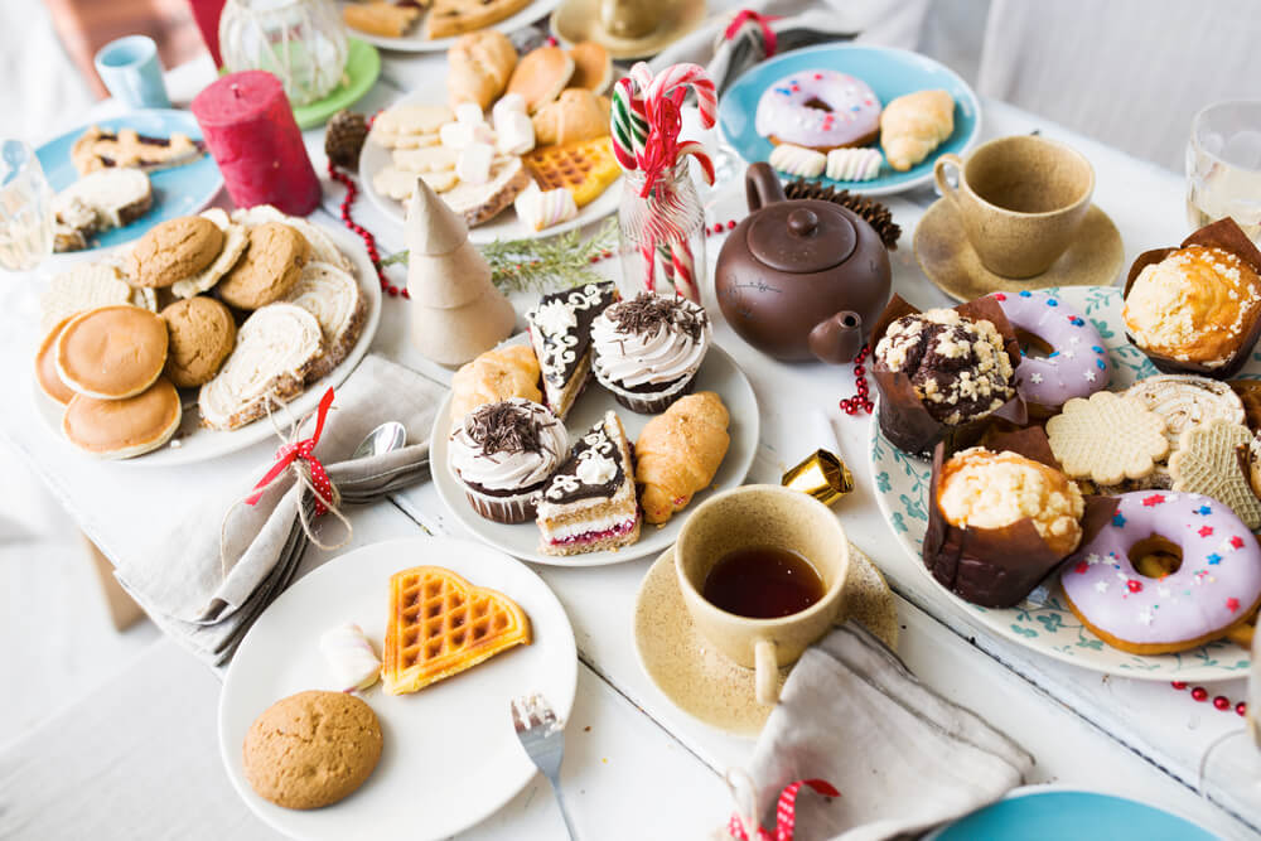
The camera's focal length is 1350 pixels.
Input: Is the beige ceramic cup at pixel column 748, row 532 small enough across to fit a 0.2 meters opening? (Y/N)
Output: Y
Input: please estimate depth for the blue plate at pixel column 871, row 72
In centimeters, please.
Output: 107.4 centimeters
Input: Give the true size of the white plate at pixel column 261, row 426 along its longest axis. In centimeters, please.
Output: 21.8 centimeters
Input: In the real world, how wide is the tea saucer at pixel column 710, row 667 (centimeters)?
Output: 14.1 centimeters
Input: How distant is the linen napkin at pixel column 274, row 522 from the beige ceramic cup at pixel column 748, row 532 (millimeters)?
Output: 282 millimeters
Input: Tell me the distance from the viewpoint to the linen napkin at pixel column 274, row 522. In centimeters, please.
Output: 79.6 centimeters
